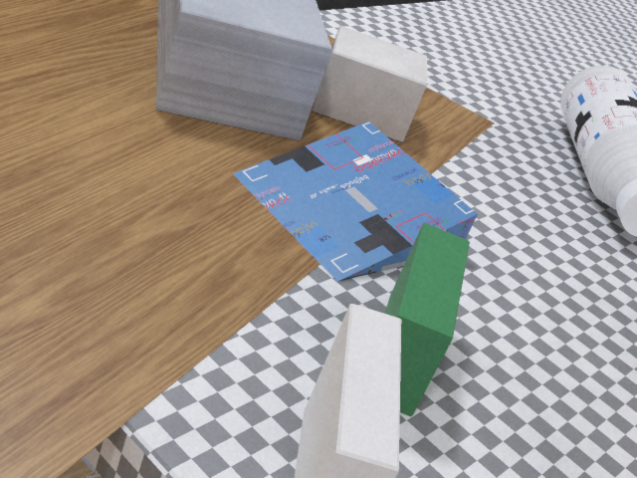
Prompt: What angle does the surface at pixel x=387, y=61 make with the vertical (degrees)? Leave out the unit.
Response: 90

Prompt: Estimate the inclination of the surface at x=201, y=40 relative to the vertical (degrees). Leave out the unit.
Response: 0

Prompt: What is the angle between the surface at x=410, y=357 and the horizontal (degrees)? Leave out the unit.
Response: 90

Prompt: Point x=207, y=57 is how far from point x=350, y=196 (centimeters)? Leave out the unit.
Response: 10

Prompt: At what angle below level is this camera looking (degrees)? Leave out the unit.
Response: 32

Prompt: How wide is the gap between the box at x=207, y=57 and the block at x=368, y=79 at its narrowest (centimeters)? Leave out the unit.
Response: 1

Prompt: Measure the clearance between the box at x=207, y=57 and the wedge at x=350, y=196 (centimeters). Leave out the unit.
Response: 2

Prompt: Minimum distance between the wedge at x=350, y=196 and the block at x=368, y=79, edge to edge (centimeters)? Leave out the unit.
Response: 4

